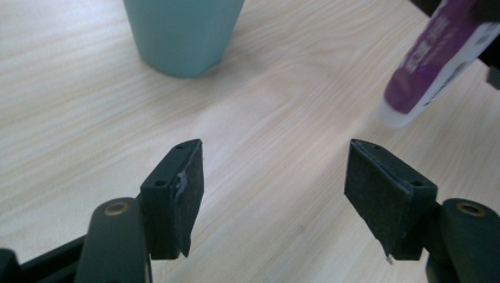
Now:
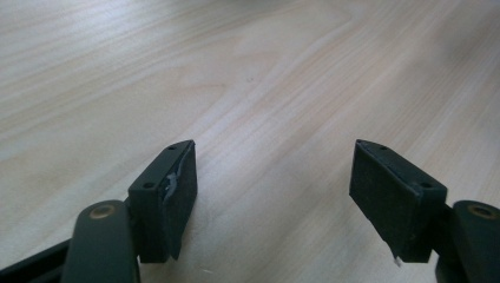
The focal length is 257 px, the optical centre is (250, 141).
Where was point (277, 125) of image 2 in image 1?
[221, 197]
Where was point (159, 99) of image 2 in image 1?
[131, 177]
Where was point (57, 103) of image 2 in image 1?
[51, 182]
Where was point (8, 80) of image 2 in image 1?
[13, 164]
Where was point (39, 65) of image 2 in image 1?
[37, 150]
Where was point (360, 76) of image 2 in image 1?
[290, 152]
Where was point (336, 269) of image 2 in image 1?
out of view
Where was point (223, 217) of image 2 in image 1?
[173, 272]
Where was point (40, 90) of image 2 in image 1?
[38, 172]
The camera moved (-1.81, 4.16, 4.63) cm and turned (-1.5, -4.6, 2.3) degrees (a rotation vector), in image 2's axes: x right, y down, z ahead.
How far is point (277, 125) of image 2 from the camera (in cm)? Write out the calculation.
In image 1: (221, 197)
Lens distortion: small
Corrected for the turn = (221, 197) rotated by (1.5, 4.6, -2.3) degrees = (244, 190)
Parallax in y = 190 - 125 = 65 px
Pixels from centre = 190 - 141 = 49 px
Depth = (focal length · move down - pixels from centre · move ahead) / parallax = (257 · 4.16 - 49 · 4.63) / 65 = (1069.12 - 226.87) / 65 = 842.25 / 65 = 13.0 cm
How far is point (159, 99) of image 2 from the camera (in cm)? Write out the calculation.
In image 1: (131, 177)
Lens distortion: small
Corrected for the turn = (131, 177) rotated by (1.5, 4.6, -2.3) degrees = (157, 173)
Parallax in y = 173 - 99 = 74 px
Pixels from centre = 173 - 141 = 32 px
Depth = (focal length · move down - pixels from centre · move ahead) / parallax = (257 · 4.16 - 32 · 4.63) / 74 = (1069.12 - 148.16) / 74 = 920.96 / 74 = 12.4 cm
